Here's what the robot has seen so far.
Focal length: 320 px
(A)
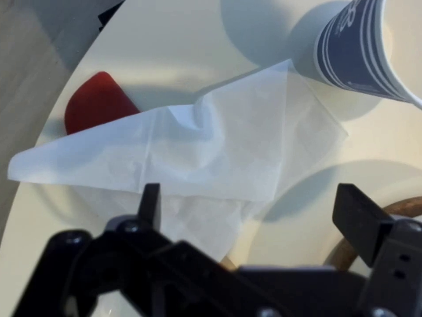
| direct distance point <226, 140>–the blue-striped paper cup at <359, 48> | 12.2 cm |
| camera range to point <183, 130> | 26.7 cm |
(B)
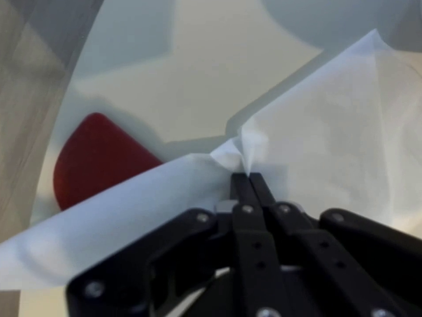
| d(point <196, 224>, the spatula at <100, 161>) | 7.6 cm |
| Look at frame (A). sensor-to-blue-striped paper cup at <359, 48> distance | 18.8 cm |
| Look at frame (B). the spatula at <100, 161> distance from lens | 16.6 cm |
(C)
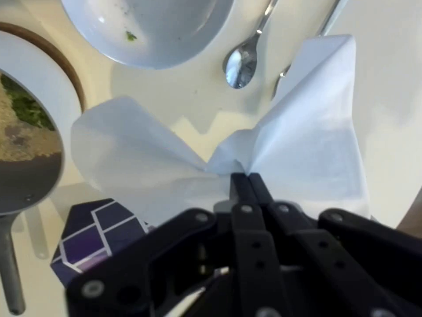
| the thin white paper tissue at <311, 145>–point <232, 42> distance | 26.9 cm |
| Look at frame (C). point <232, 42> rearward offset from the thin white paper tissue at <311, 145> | 22.9 cm |
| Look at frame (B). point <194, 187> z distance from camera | 16.8 cm |
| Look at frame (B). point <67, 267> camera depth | 16.1 cm |
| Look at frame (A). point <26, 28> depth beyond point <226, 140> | 66.8 cm |
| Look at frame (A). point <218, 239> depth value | 29.5 cm |
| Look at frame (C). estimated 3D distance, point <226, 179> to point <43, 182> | 31.5 cm |
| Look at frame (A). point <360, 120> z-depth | 28.3 cm |
